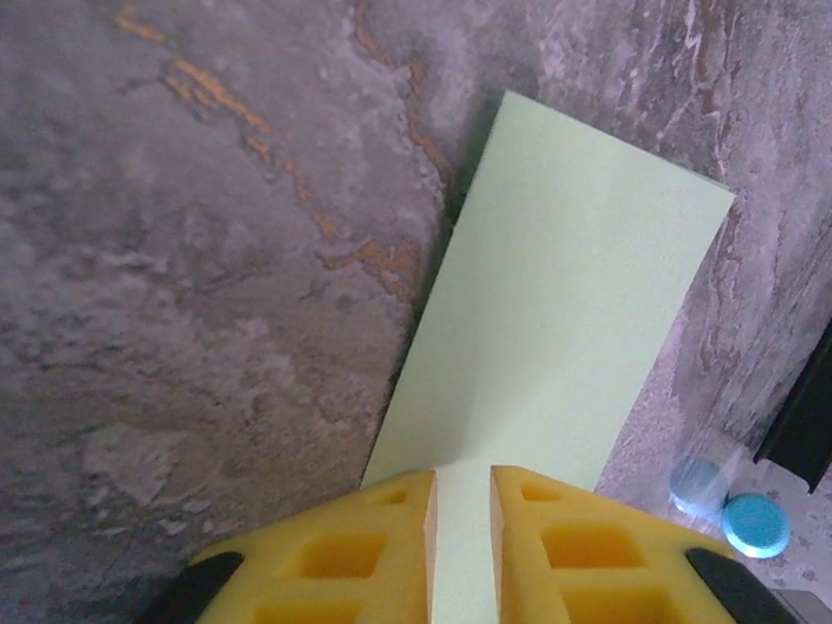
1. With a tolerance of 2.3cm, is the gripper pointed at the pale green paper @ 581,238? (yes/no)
no
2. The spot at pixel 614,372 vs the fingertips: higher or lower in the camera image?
higher
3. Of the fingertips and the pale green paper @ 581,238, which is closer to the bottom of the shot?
the fingertips
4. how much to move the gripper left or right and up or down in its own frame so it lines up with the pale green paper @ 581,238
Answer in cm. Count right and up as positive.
1.7, 4.5
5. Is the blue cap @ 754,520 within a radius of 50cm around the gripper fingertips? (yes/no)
yes
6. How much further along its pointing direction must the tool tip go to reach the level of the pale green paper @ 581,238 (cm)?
0.5
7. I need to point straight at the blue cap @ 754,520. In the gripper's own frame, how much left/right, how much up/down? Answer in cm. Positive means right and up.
21.7, -24.7
